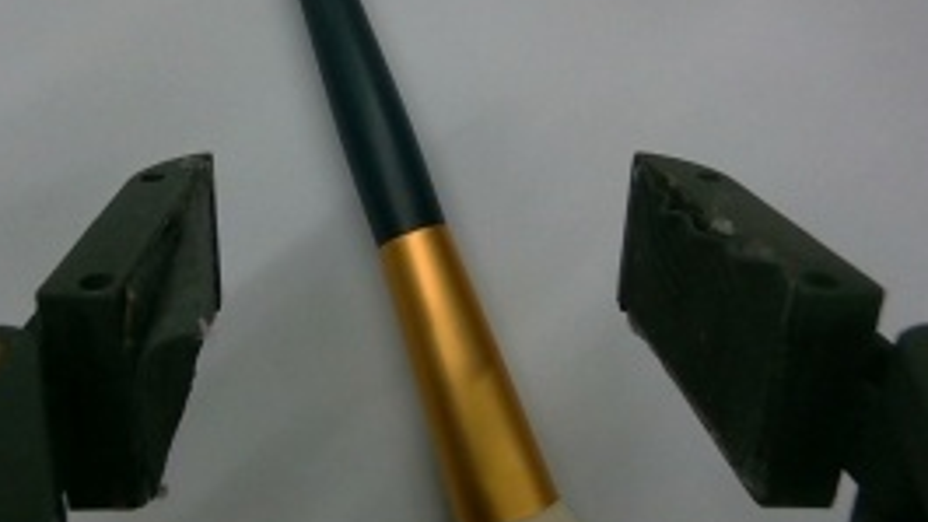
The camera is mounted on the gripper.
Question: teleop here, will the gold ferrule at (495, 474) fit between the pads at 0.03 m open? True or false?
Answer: True

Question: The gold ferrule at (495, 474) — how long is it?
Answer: Approx. 4.6 cm

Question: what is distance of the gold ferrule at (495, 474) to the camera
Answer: Approx. 11.7 cm

